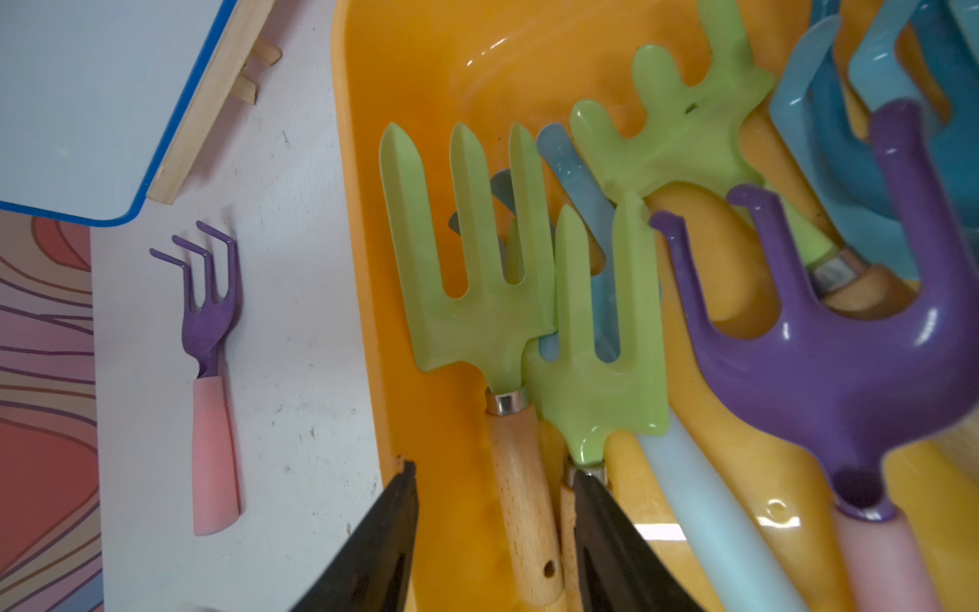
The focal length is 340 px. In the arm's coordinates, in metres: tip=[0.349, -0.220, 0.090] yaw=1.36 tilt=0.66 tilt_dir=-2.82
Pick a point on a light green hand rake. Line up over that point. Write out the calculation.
Light green hand rake: pixel (477, 328)
Spot straight below the gripper: (535, 441)
Gap right in the picture ≈ -0.021 m
Gap up in the picture ≈ 0.044 m
Picture right, in the arm's axes = (cos(yaw), sin(yaw)) = (cos(1.36), sin(1.36)) = (0.209, 0.978)
Picture up, in the arm's axes = (-sin(yaw), cos(yaw)) = (-0.978, 0.209)
Move = gap right × picture right + gap up × picture up = -0.021 × (0.209, 0.978) + 0.044 × (-0.978, 0.209) = (-0.047, -0.011) m
New position = tip + move = (0.349, -0.220) + (-0.047, -0.011) = (0.302, -0.231) m
Distance to move = √((-0.047)² + (-0.011)²) = 0.048 m
Lined up before the move (within 0.02 m)? 0.048 ≥ 0.02, so no
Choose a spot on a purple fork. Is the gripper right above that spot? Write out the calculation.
Purple fork: pixel (209, 322)
Spot straight below the gripper: (535, 441)
Gap right in the picture ≈ -0.267 m
Gap up in the picture ≈ 0.051 m
Picture right, in the arm's axes = (cos(yaw), sin(yaw)) = (cos(1.36), sin(1.36)) = (0.209, 0.978)
Picture up, in the arm's axes = (-sin(yaw), cos(yaw)) = (-0.978, 0.209)
Move = gap right × picture right + gap up × picture up = -0.267 × (0.209, 0.978) + 0.051 × (-0.978, 0.209) = (-0.106, -0.250) m
New position = tip + move = (0.349, -0.220) + (-0.106, -0.250) = (0.243, -0.470) m
Distance to move = √((-0.106)² + (-0.250)²) = 0.272 m
Lined up (within 0.02 m)? 0.272 ≥ 0.02, so no
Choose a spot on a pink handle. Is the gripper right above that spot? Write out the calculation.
Pink handle: pixel (215, 483)
Spot straight below the gripper: (535, 441)
Gap right in the picture ≈ -0.240 m
Gap up in the picture ≈ -0.058 m
Picture right, in the arm's axes = (cos(yaw), sin(yaw)) = (cos(1.36), sin(1.36)) = (0.209, 0.978)
Picture up, in the arm's axes = (-sin(yaw), cos(yaw)) = (-0.978, 0.209)
Move = gap right × picture right + gap up × picture up = -0.240 × (0.209, 0.978) + (-0.058) × (-0.978, 0.209) = (0.007, -0.247) m
New position = tip + move = (0.349, -0.220) + (0.007, -0.247) = (0.356, -0.467) m
Distance to move = √(0.007² + (-0.247)²) = 0.247 m
Lined up (within 0.02 m)? 0.247 ≥ 0.02, so no
